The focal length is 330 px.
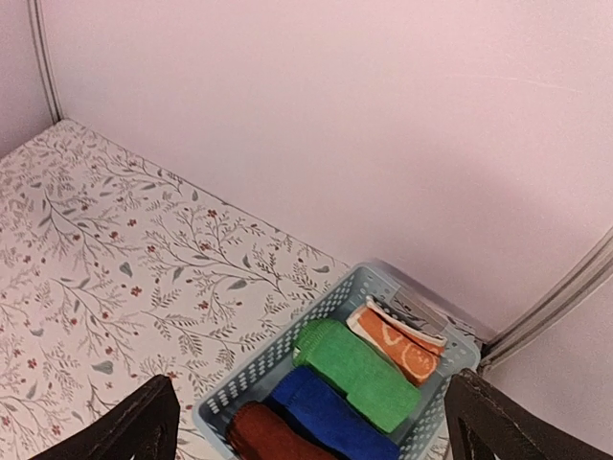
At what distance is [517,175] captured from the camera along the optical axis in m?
0.31

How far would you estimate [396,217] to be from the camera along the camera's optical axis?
0.43m

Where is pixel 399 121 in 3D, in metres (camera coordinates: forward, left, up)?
(0.343, -0.103, 0.119)

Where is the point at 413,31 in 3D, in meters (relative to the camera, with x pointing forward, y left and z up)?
(0.274, -0.105, 0.195)

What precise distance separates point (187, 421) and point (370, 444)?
215mm

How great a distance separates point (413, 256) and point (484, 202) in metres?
0.14

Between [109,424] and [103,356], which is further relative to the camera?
[103,356]

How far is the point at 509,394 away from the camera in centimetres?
38.1

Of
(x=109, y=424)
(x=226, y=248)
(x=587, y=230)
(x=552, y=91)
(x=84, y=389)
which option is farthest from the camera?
(x=226, y=248)

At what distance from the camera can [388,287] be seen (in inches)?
16.32

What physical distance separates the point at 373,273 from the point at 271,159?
0.715 ft

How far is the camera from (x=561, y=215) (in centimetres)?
30.1

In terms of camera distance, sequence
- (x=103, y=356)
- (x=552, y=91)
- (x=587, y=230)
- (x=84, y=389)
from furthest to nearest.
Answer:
(x=103, y=356)
(x=84, y=389)
(x=587, y=230)
(x=552, y=91)

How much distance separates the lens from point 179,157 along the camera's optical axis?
0.57 m

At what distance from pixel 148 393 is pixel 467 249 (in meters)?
0.41

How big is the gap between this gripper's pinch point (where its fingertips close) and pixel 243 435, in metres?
0.25

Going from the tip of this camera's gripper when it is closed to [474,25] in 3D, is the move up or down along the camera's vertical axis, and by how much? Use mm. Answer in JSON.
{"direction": "up", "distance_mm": 243}

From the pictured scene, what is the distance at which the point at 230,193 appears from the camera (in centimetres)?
56.5

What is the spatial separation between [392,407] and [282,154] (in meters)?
0.36

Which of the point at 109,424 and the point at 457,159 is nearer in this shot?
the point at 109,424

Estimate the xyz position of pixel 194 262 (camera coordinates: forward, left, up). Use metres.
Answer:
(0.487, 0.176, -0.054)

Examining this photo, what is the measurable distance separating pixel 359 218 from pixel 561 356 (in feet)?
1.13

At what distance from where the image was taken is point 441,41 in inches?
10.51

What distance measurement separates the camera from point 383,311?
39.9 centimetres

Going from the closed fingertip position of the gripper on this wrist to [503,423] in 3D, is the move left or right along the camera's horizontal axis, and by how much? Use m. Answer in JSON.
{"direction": "right", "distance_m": 0.048}

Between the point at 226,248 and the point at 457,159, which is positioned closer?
the point at 457,159

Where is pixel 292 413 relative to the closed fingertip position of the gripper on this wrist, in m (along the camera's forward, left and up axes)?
(0.221, 0.018, -0.149)
